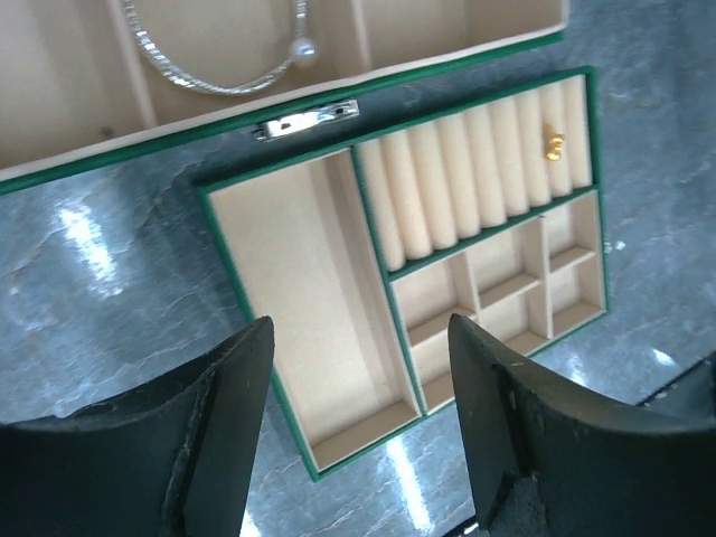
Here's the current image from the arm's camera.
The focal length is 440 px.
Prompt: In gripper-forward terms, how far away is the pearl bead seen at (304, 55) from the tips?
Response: approx. 0.099m

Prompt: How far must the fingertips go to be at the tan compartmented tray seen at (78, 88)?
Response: approx. 0.133m

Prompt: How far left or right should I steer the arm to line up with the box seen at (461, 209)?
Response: 0.051m right

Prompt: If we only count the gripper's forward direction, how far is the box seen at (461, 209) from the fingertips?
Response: approx. 0.086m

